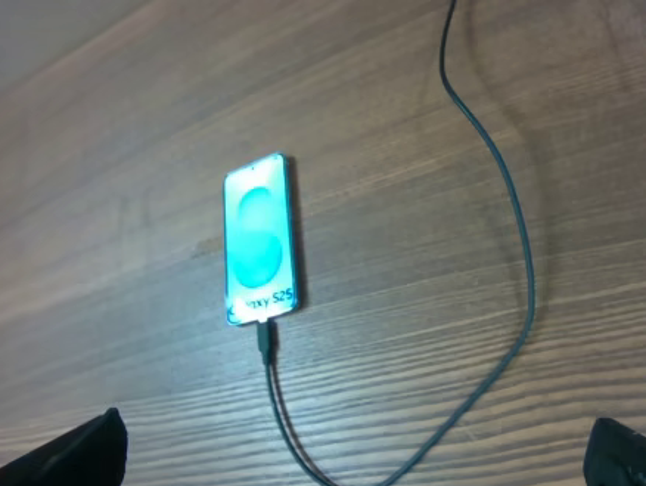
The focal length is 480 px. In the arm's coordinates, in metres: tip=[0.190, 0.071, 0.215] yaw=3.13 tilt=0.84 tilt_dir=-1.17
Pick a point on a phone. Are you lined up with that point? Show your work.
Phone: at (263, 297)
Spot straight below the gripper: (507, 429)
Error right in the image ≈ -0.182 m
Error up in the image ≈ 0.099 m
Image right, in the arm's axes = (cos(yaw), sin(yaw)) = (cos(3.13), sin(3.13)) = (-1.000, 0.012)
Image up, in the arm's axes = (-sin(yaw), cos(yaw)) = (-0.012, -1.000)
Move = error right × image right + error up × image up = -0.182 × (-1.000, 0.012) + 0.099 × (-0.012, -1.000) = (0.181, -0.101) m
New position = tip + move = (0.190, 0.071) + (0.181, -0.101) = (0.371, -0.030) m
Length of the move = √(0.181² + (-0.101)²) = 0.207 m
Lined up (within 0.02 m)? 0.207 ≥ 0.02, so no
